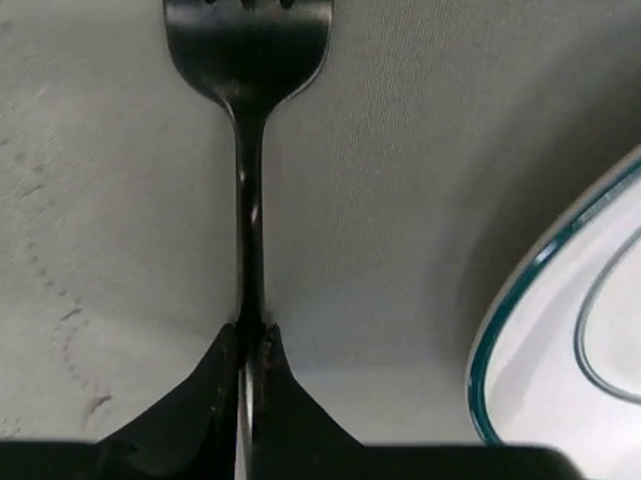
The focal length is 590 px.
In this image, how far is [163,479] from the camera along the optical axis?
42 millimetres

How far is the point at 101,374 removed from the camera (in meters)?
0.15

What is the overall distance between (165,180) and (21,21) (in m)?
0.04

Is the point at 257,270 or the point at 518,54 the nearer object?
the point at 518,54

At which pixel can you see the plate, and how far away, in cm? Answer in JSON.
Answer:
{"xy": [629, 350], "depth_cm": 16.3}

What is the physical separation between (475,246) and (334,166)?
0.130 feet

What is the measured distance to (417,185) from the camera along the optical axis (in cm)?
11.9

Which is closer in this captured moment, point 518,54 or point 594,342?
point 518,54

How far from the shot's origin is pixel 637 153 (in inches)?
3.99

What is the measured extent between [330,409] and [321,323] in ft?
0.13

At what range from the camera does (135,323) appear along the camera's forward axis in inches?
5.41

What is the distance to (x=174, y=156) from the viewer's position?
108mm

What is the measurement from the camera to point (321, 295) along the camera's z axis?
0.14 m

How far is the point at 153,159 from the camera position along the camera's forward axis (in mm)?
108

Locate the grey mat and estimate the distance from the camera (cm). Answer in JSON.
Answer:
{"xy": [422, 131], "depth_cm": 11.1}

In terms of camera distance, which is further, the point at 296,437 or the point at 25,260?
the point at 25,260

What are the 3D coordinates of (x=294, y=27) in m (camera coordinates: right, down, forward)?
(-0.004, -0.033, 0.091)

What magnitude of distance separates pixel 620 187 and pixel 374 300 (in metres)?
0.06

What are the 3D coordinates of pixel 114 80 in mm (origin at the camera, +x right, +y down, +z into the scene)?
(-34, -27, 96)
